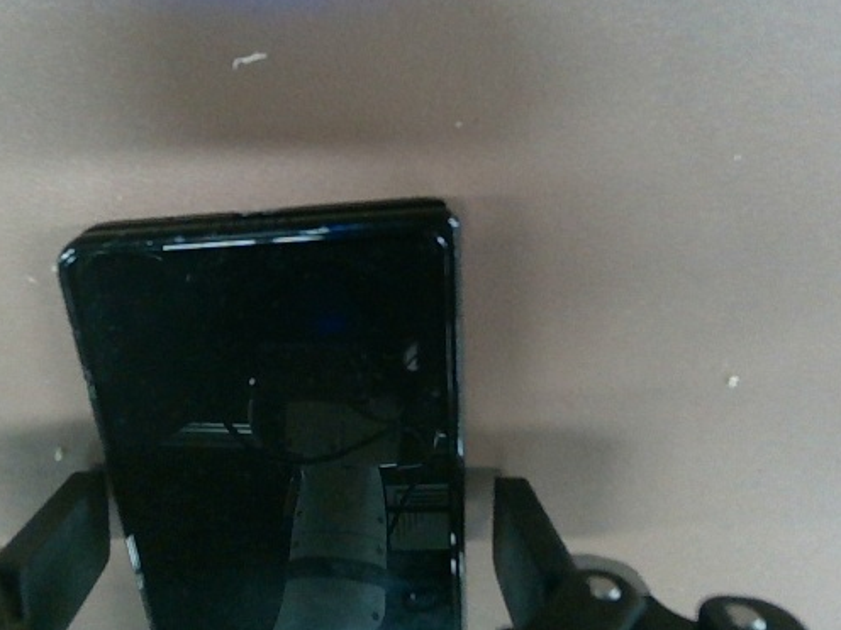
Shift the hand to face the black phone located at (268, 353): how much over and up or down?
Options: 0.5 centimeters left; 4.6 centimeters up | 0.5 centimeters left; 4.6 centimeters down
Answer: 0.5 centimeters left; 4.6 centimeters up
Find the depth of the black phone located at (268, 353).
Options: 12.1 centimeters | 24.5 centimeters | 17.2 centimeters
Answer: 12.1 centimeters
